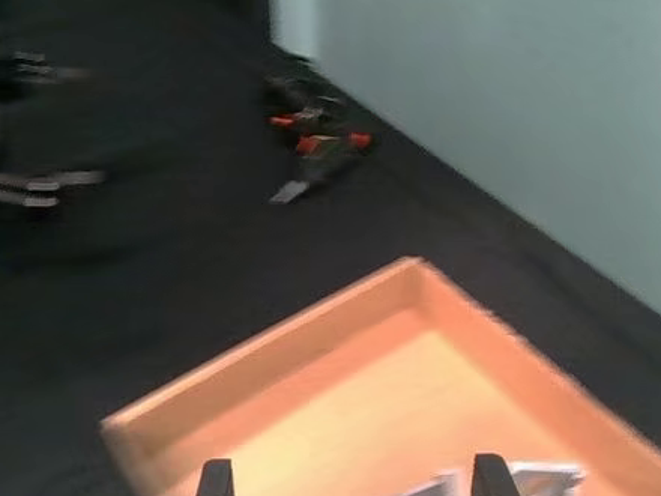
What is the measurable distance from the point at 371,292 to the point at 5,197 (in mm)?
209

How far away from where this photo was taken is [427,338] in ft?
1.219

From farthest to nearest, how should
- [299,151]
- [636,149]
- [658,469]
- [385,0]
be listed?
[385,0]
[636,149]
[299,151]
[658,469]

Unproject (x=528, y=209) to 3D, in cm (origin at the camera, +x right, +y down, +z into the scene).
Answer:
(26.9, -5.2, 82.0)

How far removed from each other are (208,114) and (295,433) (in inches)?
13.28

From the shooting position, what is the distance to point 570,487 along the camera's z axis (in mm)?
276

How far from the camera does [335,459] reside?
307 mm

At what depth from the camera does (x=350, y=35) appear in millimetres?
1005

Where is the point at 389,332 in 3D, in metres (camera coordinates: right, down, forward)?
(0.037, 0.054, 0.373)

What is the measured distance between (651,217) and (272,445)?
551 millimetres

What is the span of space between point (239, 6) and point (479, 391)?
811 mm

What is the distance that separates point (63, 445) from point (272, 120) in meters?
0.341

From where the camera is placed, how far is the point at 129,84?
58.2cm

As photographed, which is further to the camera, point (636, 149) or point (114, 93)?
point (636, 149)

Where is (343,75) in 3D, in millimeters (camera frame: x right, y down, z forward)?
(22, -303, 1062)

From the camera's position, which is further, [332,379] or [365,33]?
[365,33]

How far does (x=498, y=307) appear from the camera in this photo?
398 mm

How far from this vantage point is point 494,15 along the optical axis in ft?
2.474

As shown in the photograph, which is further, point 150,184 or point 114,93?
point 114,93

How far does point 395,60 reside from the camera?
0.935 m

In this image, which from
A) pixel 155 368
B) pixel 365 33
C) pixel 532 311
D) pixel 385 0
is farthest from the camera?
pixel 365 33

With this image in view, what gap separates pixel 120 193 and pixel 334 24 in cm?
69.1

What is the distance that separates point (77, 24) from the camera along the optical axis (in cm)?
67.1
